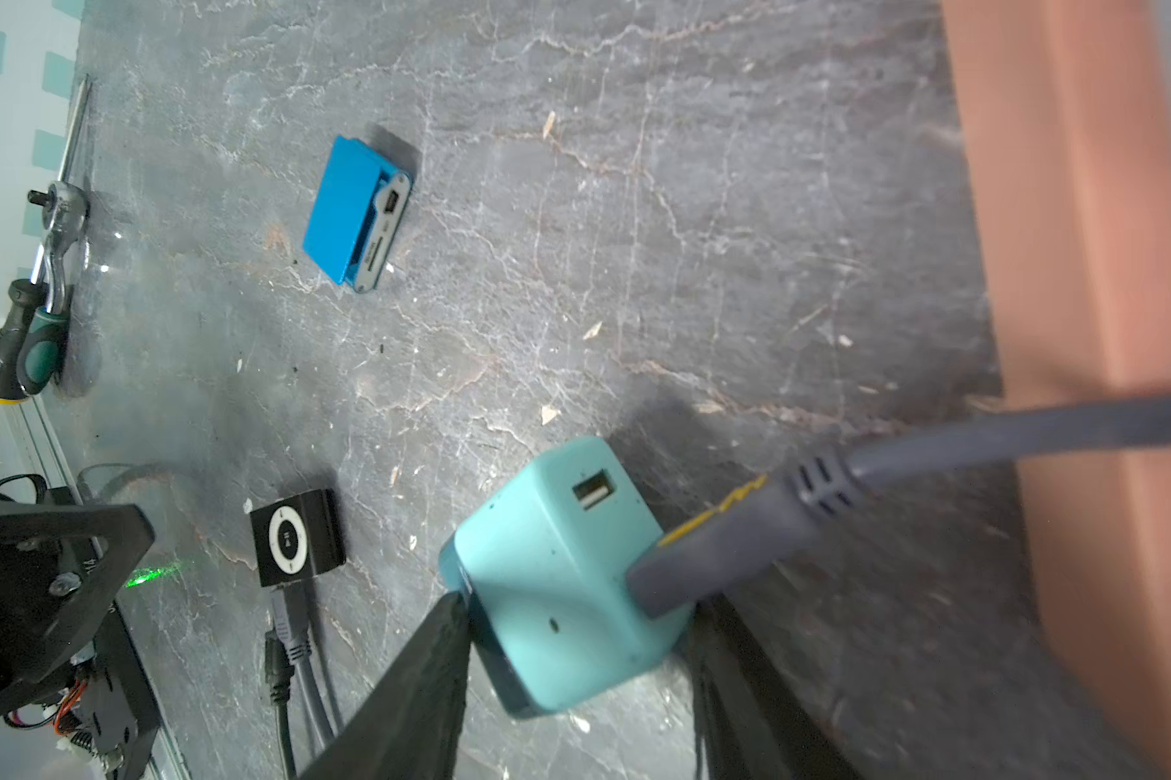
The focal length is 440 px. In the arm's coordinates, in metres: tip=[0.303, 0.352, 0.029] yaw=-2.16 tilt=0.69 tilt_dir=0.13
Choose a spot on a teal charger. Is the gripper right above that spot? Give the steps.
Teal charger: pixel (540, 554)
Where the gripper would land: (574, 626)
Gap right in the image ≈ -0.001 m
Gap up in the image ≈ 0.018 m
Image right, in the arm's axes = (cos(yaw), sin(yaw)) = (cos(-2.16), sin(-2.16)) = (-0.556, -0.831)
Image up, in the arm's axes = (-sin(yaw), cos(yaw)) = (0.831, -0.556)
Move = gap right × image right + gap up × image up = -0.001 × (-0.556, -0.831) + 0.018 × (0.831, -0.556) = (0.016, -0.009) m
New position = tip + move = (0.303, 0.352) + (0.016, -0.009) = (0.319, 0.343) m
Length of the move = √(0.016² + (-0.009)²) = 0.018 m
Lined up (within 0.02 m)? 0.018 < 0.02, so yes
